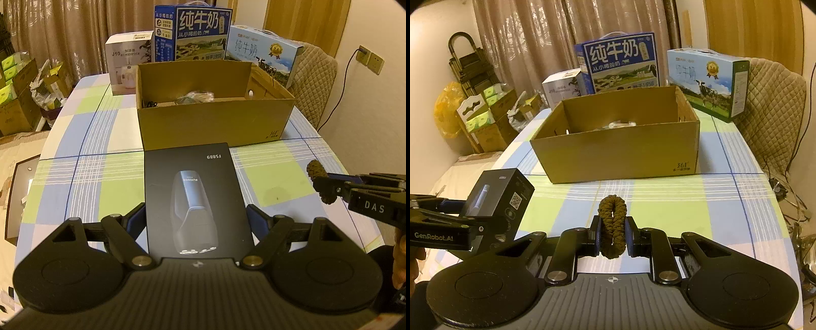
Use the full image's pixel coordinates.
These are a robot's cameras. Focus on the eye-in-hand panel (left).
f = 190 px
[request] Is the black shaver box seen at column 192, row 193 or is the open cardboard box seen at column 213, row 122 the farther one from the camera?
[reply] The open cardboard box, it's more distant.
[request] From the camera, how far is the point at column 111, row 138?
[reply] Approximately 41.8 cm.
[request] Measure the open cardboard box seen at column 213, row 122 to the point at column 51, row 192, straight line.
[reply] It's about 36.7 cm.
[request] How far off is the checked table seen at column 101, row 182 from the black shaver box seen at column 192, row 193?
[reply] approx 27.0 cm
